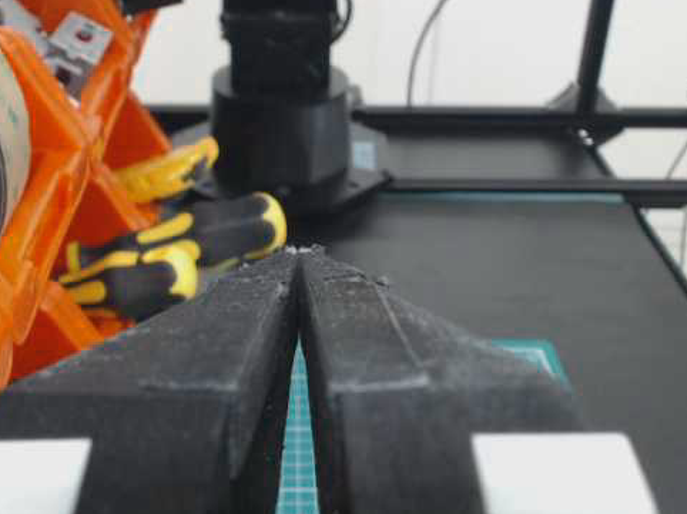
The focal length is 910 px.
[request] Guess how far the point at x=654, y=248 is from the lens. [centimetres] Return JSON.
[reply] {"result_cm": 74.7}
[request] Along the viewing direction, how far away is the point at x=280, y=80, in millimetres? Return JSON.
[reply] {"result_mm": 767}
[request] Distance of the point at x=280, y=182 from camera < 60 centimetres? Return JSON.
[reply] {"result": false}
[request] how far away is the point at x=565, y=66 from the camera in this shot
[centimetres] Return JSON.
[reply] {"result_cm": 193.5}
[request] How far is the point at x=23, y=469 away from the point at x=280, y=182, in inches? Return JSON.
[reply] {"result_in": 27.0}
